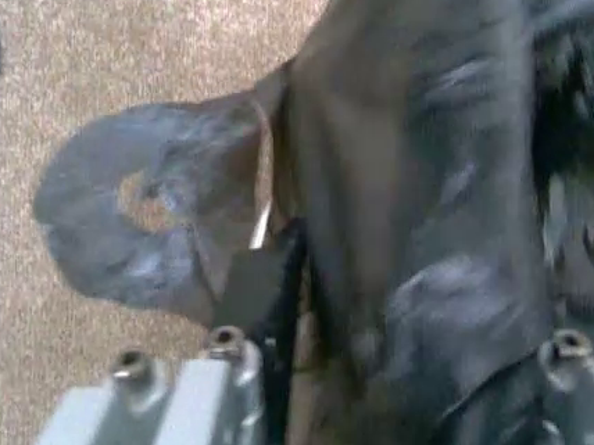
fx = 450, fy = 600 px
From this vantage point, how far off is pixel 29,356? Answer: 30 cm
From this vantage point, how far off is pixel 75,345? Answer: 31 cm
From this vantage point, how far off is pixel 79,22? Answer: 35 cm
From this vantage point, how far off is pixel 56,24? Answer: 34 cm
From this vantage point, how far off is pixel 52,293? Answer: 31 cm
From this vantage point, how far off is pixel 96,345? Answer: 32 cm
